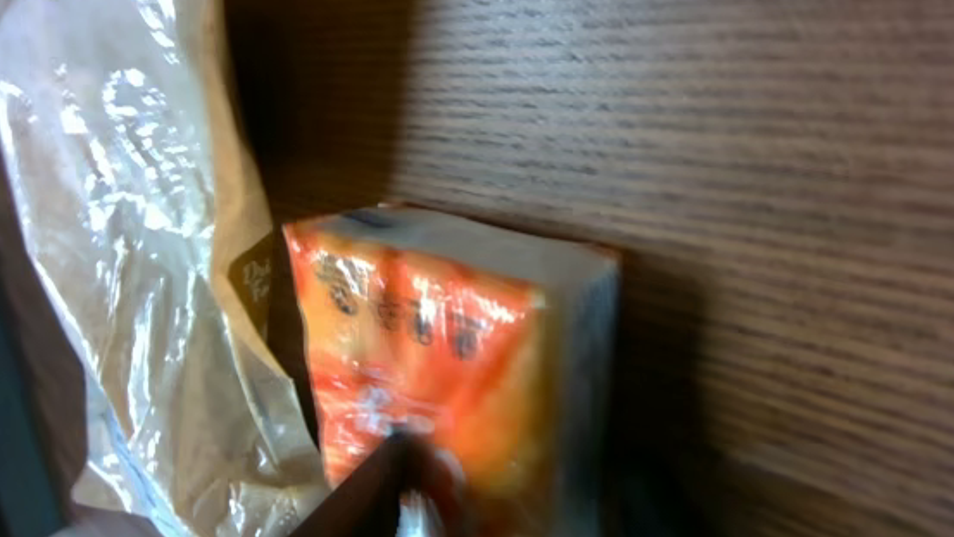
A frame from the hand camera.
Prompt: Lateral shift needed to align the end effector with the wrapper at 458,308? [cm]
Response: Left 0.7 cm.

Prompt: What's the distance from my viewpoint to the wrapper at 458,308? [cm]
Response: 7.3 cm.

